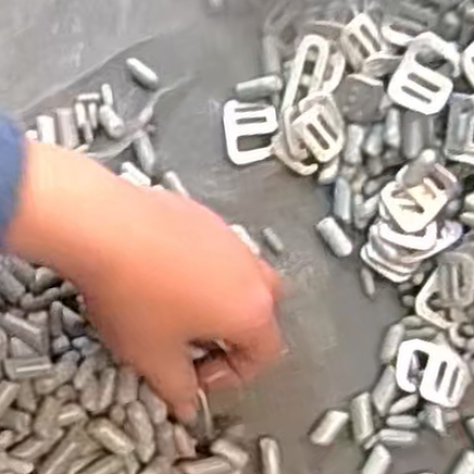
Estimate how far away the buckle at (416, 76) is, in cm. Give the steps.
Endpoints: (441, 38), (407, 109)
Actual span ≈ 3.6 cm
Apparent span = √((441 - 407)² + (109 - 38)²) = 79 px
Focal length ≈ 870 px
Distance from the camera = focal length · actual span / apparent span = 870 · 3.6 / 79 = 39.6 cm
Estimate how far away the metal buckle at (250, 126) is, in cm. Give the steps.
Endpoints: (249, 102), (249, 164)
Actual span ≈ 3.1 cm
Apparent span = 164 - 102 = 62 px
Distance from the camera = focal length · actual span / apparent span = 870 · 3.1 / 62 = 43.5 cm
